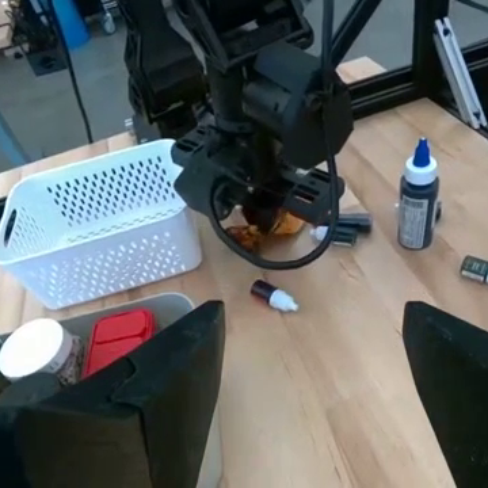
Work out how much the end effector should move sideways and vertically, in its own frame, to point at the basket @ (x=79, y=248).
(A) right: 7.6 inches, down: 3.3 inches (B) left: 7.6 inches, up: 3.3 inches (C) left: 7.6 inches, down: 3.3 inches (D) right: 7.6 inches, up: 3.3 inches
(C)
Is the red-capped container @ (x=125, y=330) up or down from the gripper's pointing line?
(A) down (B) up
(A)
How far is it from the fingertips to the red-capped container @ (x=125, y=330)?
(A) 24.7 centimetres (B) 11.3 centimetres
(A)
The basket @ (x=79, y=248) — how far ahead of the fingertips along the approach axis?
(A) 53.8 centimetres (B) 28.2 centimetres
(B)
